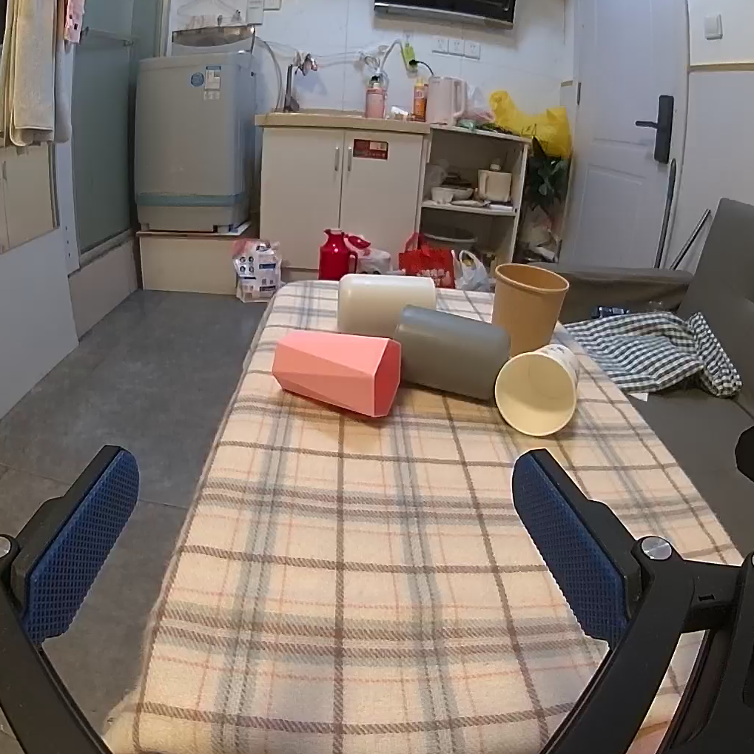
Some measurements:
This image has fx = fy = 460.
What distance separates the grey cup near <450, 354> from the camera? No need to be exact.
about 38 centimetres
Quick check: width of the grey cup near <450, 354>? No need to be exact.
about 7 centimetres
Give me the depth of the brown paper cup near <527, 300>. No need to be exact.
about 45 centimetres
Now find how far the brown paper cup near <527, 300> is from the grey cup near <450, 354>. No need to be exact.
about 14 centimetres
